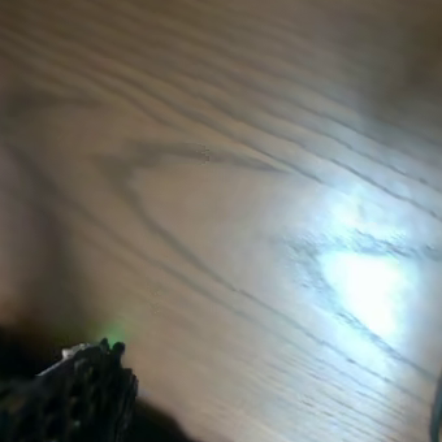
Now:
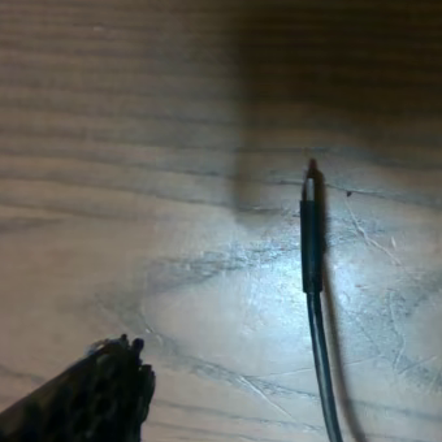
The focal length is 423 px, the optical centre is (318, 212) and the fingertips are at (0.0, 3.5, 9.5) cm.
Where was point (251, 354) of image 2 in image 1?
[388, 321]
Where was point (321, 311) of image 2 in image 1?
out of view
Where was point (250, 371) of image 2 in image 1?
[380, 333]
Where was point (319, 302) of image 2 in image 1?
out of view
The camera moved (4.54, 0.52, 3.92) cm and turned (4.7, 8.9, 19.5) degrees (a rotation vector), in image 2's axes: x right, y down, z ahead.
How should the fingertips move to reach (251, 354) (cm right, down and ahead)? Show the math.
Same point in image 1: (388, 321)
Lens distortion: small
Without the rotation = (388, 321) rotated by (-4.7, -8.9, -19.5) degrees = (362, 337)
Shift in x = 362 - 251 = 111 px
Pixels from centre = 362 - 318 = 44 px
Depth = (focal length * move right - pixels from centre * move ahead) / shift = (423 * 4.54 - 44 * 3.92) / 111 = (1920.42 - 172.48) / 111 = 1747.94 / 111 = 15.7 cm
Right of the camera = (x - centre x) * depth / focal length = (251 - 318) * 15.7 / 423 = -2.5 cm
Down from the camera = (y - centre y) * depth / focal length = (354 - 212) * 15.7 / 423 = 5.3 cm
From the fingertips = (right, down, depth) - fingertips = (-2.5, 5.3, 15.7) - (0.0, 3.5, 9.5) = (-2.5, 1.8, 6.2) cm
Would closing now pinch that exact spot? no
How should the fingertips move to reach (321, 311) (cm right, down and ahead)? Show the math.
Same point in image 1: out of view, so can't triangulate
Depth by eye: about 14.8 cm
Right of the camera = (x - centre x) * depth / focal length = (321 - 318) * 14.8 / 423 = 0.1 cm
Down from the camera = (y - centre y) * depth / focal length = (311 - 212) * 14.8 / 423 = 3.5 cm
From the fingertips = (right, down, depth) - fingertips = (0.1, 3.5, 14.8) - (0.0, 3.5, 9.5) = (0.1, 0.0, 5.3) cm
Would closing now pinch that exact spot? no
